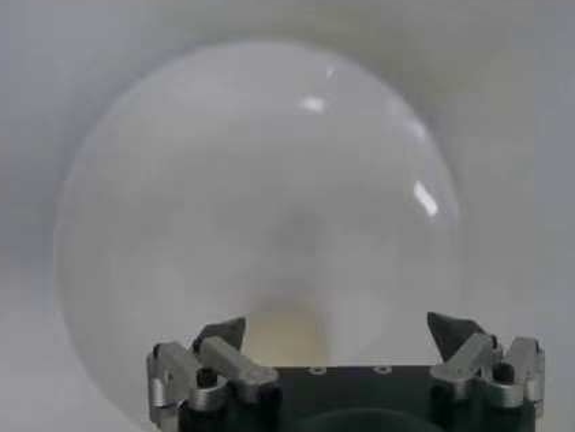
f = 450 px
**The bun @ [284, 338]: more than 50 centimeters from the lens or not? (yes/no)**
No

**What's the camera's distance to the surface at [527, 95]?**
42.2 centimeters

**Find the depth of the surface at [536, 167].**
42.5 centimeters

